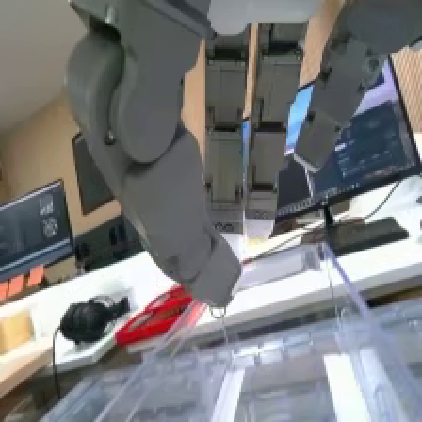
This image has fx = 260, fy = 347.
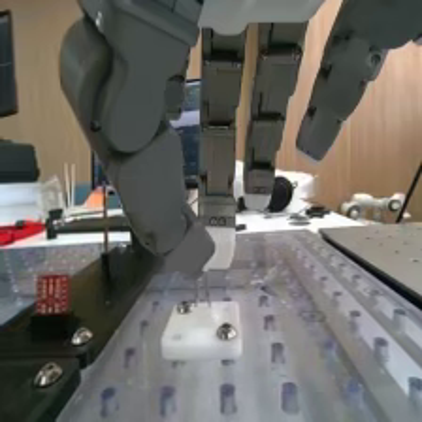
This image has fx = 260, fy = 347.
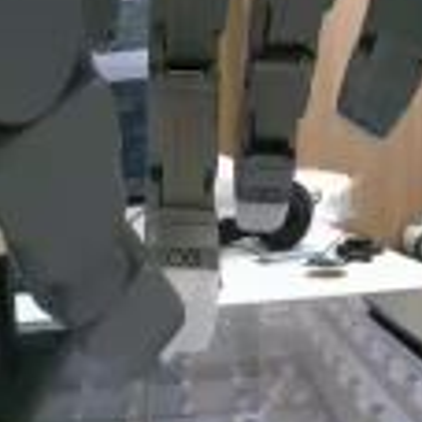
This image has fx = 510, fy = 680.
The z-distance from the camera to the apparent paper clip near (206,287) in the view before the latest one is 0.20 meters.
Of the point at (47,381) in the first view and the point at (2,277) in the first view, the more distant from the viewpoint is the point at (2,277) in the first view.
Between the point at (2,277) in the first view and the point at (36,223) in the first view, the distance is 0.28 meters.
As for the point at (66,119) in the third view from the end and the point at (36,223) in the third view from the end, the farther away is the point at (66,119) in the third view from the end.
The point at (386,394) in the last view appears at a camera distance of 0.21 meters.
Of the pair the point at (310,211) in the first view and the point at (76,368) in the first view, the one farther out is the point at (310,211) in the first view.
